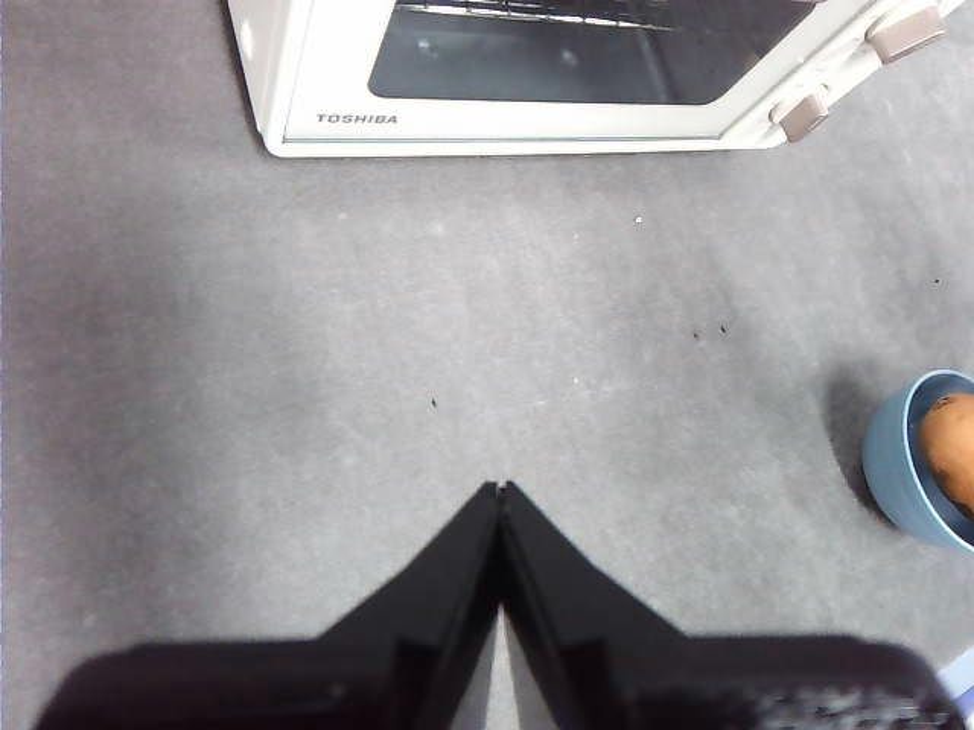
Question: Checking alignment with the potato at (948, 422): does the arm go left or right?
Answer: right

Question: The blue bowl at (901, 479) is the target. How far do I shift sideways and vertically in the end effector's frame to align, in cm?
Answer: right by 24.6 and down by 14.4

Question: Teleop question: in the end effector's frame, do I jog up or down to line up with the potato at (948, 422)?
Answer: down

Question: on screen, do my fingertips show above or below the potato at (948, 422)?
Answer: below

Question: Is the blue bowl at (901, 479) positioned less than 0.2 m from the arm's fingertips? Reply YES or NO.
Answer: NO

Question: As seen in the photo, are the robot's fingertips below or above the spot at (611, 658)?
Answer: above

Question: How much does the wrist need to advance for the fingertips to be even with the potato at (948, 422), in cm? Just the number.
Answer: 30.1

